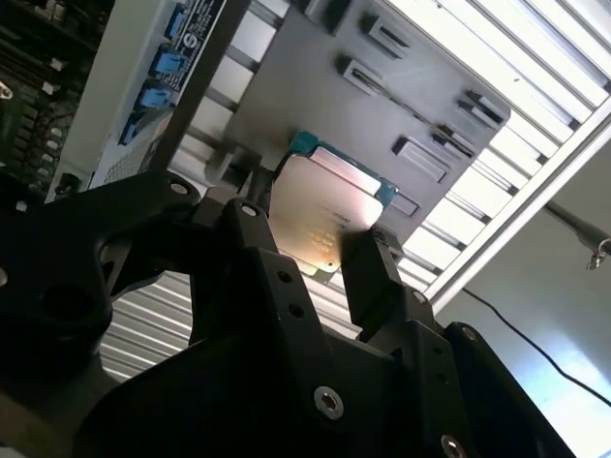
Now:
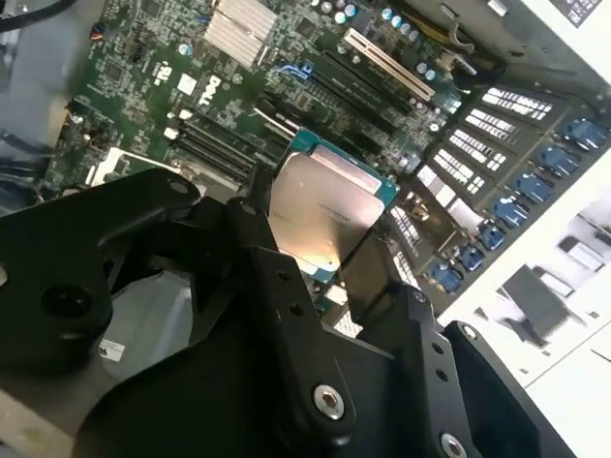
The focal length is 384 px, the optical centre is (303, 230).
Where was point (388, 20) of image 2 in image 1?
out of view
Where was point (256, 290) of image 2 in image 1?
on the gripper
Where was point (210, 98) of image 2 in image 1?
out of view
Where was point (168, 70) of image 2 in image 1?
out of view
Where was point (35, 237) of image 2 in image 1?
on the gripper
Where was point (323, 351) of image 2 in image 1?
on the gripper
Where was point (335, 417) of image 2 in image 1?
on the gripper
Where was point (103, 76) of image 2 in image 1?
out of view
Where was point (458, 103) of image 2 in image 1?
out of view
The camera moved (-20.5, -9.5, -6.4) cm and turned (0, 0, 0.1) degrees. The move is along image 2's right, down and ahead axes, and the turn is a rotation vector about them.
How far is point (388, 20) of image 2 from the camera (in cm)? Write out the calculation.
In image 1: out of view, so can't triangulate
Depth ~ 29.4 cm
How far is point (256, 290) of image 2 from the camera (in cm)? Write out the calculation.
In image 1: it moves with the camera, so can't triangulate
Depth ~ 8.1 cm
